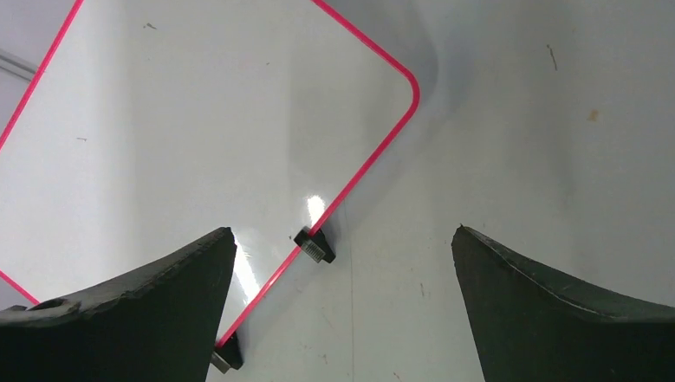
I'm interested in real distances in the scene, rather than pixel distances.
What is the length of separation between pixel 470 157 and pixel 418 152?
0.162 ft

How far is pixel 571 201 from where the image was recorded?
0.725 ft

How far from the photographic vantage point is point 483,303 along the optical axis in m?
0.115

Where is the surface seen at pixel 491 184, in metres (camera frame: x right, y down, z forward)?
(0.109, -0.005, 0.260)

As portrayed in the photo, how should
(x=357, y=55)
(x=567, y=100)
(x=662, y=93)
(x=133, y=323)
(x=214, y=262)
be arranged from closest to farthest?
(x=133, y=323) < (x=214, y=262) < (x=662, y=93) < (x=567, y=100) < (x=357, y=55)

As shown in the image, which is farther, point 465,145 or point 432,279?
point 465,145

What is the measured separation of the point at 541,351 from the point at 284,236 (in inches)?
10.99

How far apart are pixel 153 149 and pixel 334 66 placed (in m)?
0.185

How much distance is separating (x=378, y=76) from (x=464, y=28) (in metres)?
0.096

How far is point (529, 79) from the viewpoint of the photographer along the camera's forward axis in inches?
10.56

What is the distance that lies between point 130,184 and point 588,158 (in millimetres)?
378

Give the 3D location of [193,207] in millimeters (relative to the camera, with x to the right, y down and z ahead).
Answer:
(-135, 16, 353)

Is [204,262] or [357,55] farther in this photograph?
[357,55]

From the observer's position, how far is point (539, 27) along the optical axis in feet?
0.912

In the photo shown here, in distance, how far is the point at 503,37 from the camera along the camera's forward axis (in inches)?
11.68

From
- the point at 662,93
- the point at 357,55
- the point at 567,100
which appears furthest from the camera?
the point at 357,55

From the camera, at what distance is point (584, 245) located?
0.208 meters

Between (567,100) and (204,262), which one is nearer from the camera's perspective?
(204,262)

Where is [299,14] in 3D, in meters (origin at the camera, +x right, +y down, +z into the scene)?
(-0.032, -0.147, 0.310)

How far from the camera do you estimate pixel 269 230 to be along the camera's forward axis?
34.6 cm

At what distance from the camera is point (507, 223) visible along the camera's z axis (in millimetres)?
243

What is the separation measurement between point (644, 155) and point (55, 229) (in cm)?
49.6

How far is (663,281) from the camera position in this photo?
0.179 metres
